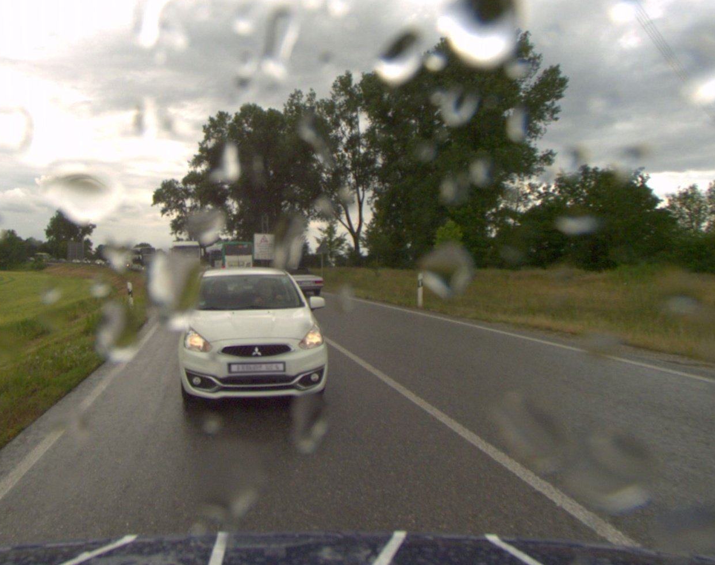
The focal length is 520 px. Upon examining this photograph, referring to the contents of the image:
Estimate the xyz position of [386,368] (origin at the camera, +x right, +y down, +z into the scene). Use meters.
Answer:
(0.33, 1.33, 8.46)

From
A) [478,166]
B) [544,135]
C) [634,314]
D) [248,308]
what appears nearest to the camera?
[248,308]

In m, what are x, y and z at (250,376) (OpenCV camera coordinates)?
(-1.19, 1.02, 5.56)

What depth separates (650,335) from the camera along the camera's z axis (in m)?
11.6

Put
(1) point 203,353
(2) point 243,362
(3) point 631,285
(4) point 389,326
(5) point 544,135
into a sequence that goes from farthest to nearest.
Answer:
(5) point 544,135
(3) point 631,285
(4) point 389,326
(1) point 203,353
(2) point 243,362

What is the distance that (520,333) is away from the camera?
41.2 feet

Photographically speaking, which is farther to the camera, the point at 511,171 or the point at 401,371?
the point at 511,171

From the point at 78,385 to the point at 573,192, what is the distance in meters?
59.2

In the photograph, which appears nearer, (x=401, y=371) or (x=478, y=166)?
(x=401, y=371)

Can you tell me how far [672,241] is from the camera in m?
50.6

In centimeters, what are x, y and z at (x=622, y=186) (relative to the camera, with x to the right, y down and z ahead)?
(2161, -834, 5244)

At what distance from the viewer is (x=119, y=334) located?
11.1 m

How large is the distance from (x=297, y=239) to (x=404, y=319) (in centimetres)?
4959

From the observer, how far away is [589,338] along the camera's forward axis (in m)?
11.7

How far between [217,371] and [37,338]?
14171mm

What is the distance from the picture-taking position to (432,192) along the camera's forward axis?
65030 millimetres

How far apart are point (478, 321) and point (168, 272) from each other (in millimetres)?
41063

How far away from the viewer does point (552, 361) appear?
9347 mm

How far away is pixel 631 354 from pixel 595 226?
4465 cm

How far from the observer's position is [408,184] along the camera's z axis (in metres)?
74.1

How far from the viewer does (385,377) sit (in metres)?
7.73

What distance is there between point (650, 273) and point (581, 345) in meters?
24.6

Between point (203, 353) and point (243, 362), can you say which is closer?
point (243, 362)
